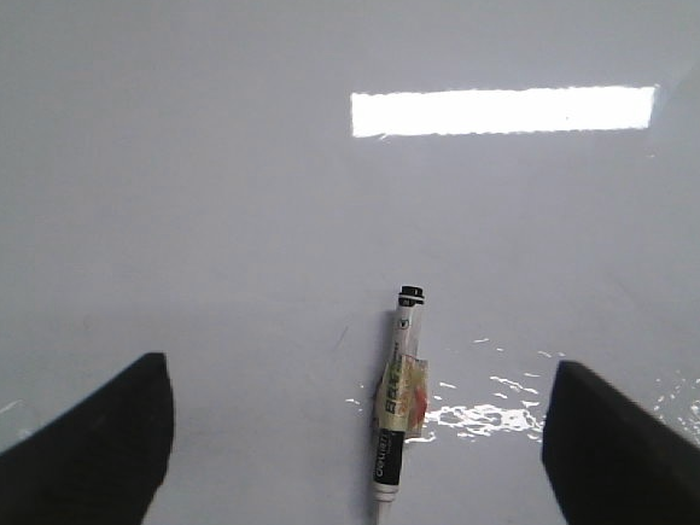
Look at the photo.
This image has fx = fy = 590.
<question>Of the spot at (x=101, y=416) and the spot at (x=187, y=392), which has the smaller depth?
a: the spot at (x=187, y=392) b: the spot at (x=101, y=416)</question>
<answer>b</answer>
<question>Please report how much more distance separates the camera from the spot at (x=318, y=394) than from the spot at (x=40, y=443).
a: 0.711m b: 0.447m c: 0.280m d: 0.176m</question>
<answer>c</answer>
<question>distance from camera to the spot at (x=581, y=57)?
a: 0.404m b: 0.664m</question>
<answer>a</answer>
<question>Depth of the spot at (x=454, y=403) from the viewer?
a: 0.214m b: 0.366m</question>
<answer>b</answer>
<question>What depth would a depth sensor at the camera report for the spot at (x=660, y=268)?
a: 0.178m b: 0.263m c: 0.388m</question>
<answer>c</answer>
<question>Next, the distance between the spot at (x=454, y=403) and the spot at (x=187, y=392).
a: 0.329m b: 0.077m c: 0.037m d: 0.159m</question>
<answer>d</answer>
